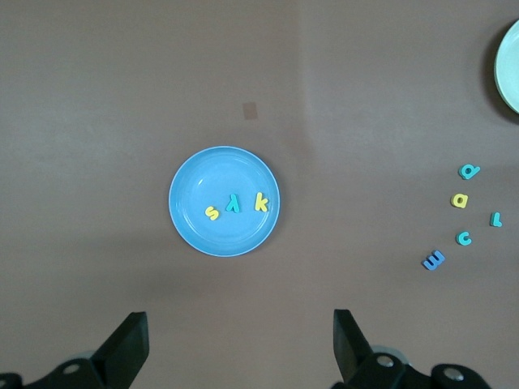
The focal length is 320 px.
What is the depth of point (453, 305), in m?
0.59
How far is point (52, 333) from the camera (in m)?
0.60
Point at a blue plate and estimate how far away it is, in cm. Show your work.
Location: (219, 173)
Endpoints: (169, 201), (279, 201)
Size in pixels = 279 − 169 = 110 px
Actual size ≈ 19.6 cm
Depth = focal length × actual size ÷ size in pixels = 320 × 19.6 ÷ 110 = 57.0 cm
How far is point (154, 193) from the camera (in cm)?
58.2
